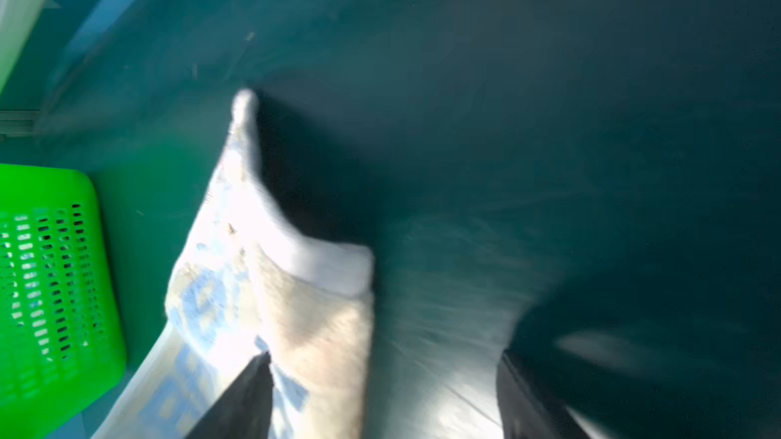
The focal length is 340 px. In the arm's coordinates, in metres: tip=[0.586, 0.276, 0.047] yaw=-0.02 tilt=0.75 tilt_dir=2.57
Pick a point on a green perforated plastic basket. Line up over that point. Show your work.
Green perforated plastic basket: pixel (14, 219)
Where the gripper would land: (419, 334)
Error right in the picture ~ -0.329 m
Error up in the picture ~ 0.007 m
Picture right, in the arm's axes = (cos(yaw), sin(yaw)) = (cos(-0.02), sin(-0.02)) = (1.000, -0.020)
Picture up, in the arm's axes = (-sin(yaw), cos(yaw)) = (0.020, 1.000)
Move = error right * picture right + error up * picture up = -0.329 * (1.000, -0.020) + 0.007 * (0.020, 1.000) = (-0.329, 0.014) m
Target = tip + move = (0.586, 0.276) + (-0.329, 0.014) = (0.257, 0.290) m
Length of the move = sqrt((-0.329)**2 + 0.014**2) = 0.329 m
Lined up to begin with (within 0.02 m)? 0.329 >= 0.02, so no
